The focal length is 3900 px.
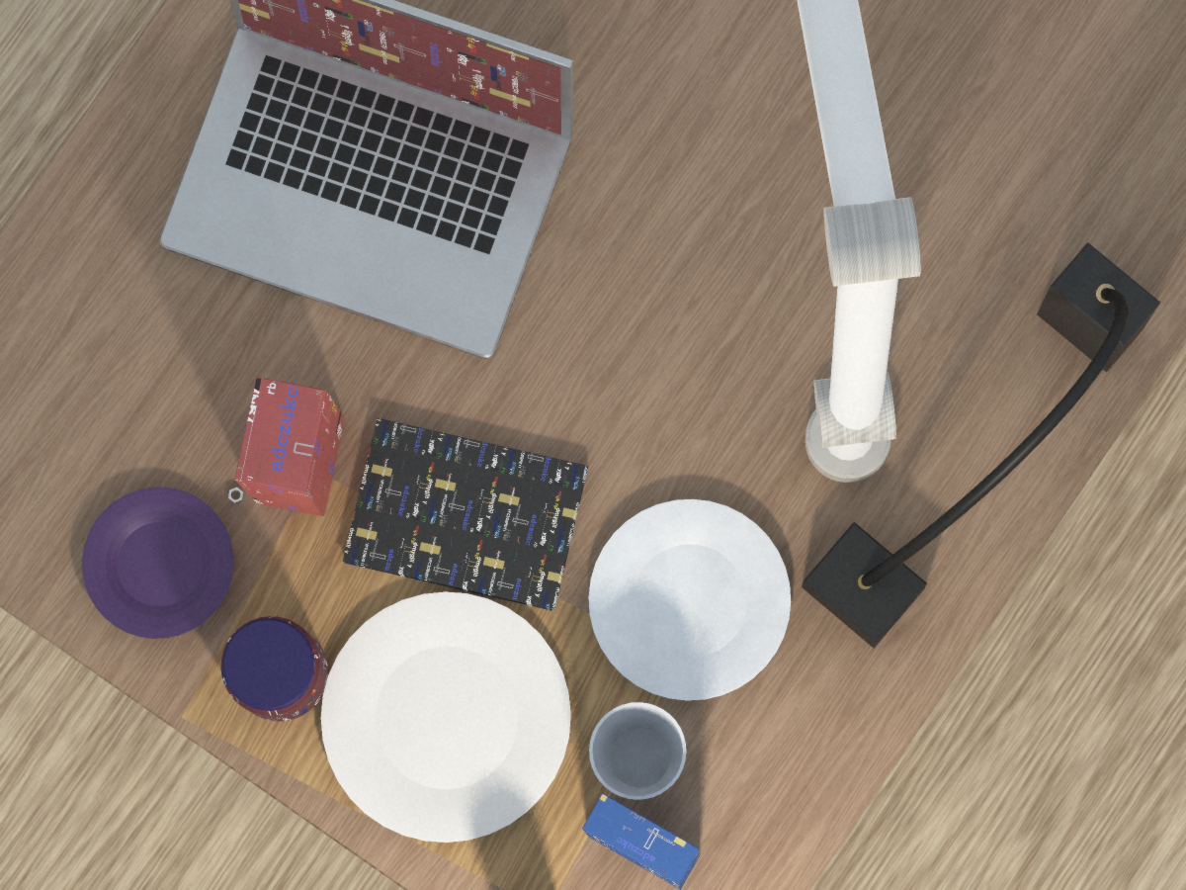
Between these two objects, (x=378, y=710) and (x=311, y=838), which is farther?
(x=311, y=838)

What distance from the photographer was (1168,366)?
428.7 centimetres

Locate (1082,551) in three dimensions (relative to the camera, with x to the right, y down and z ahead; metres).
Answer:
(0.535, 0.116, 4.261)

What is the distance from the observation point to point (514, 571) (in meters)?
3.589

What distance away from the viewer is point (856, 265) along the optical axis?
2.883 metres

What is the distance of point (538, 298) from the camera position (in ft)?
11.944

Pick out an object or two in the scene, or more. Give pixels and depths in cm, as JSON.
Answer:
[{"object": "plate", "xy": [689, 599], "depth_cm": 359.2}, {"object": "box", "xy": [290, 446], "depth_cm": 345.1}]

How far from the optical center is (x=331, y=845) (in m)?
4.242

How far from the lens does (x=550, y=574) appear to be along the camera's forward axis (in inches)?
141.25

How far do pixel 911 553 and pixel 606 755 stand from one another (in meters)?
0.340

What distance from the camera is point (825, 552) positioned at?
11.807ft

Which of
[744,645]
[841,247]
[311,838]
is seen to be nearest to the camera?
[841,247]

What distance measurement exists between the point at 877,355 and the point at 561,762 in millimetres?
615

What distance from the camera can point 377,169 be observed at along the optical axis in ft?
11.972

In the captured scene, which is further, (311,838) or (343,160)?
(311,838)

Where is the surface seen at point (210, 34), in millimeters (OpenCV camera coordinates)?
(-362, -388, 3686)

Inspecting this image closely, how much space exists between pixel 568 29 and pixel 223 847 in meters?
1.075

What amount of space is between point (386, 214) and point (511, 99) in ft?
0.539
